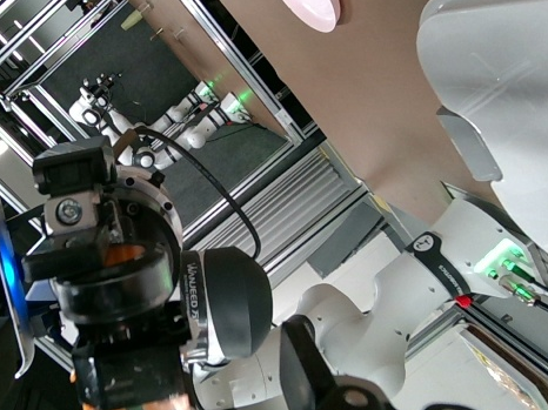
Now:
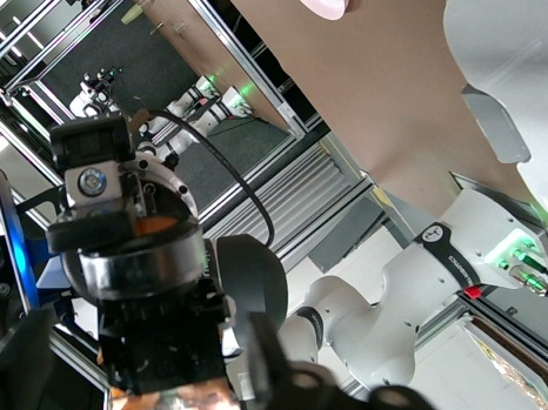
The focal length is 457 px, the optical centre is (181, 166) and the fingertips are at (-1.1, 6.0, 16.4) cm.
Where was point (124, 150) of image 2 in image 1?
[101, 179]
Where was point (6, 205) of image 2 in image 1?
out of view
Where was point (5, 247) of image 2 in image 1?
out of view
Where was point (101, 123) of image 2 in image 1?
[80, 155]
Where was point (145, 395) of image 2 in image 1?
out of view
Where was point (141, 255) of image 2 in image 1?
[109, 284]
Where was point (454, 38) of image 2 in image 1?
[427, 63]
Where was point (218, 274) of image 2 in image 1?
[204, 287]
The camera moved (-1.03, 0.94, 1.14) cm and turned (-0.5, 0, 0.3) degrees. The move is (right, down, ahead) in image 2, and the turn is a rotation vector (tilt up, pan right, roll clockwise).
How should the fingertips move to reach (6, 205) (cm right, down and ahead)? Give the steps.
Match in image 1: out of view, so can't triangulate
Estimated depth ≈ 30.5 cm
Right of the camera = (x − centre x) × depth / focal length = (6 − 181) × 30.5 / 457 = -11.7 cm
Down from the camera = (y − centre y) × depth / focal length = (205 − 166) × 30.5 / 457 = 2.6 cm
Offset = (right, down, depth) − fingertips = (-11.7, 2.6, 30.5) − (-1.1, 6.0, 16.4) = (-10.6, -3.4, 14.1) cm
Is that point where the fingertips would close? no
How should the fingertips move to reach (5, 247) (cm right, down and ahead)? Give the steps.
Match in image 1: out of view, so can't triangulate
Estimated depth ≈ 30.8 cm
Right of the camera = (x − centre x) × depth / focal length = (5 − 181) × 30.8 / 457 = -11.9 cm
Down from the camera = (y − centre y) × depth / focal length = (247 − 166) × 30.8 / 457 = 5.5 cm
Offset = (right, down, depth) − fingertips = (-11.9, 5.5, 30.8) − (-1.1, 6.0, 16.4) = (-10.8, -0.5, 14.4) cm
Is that point where the fingertips would close? no
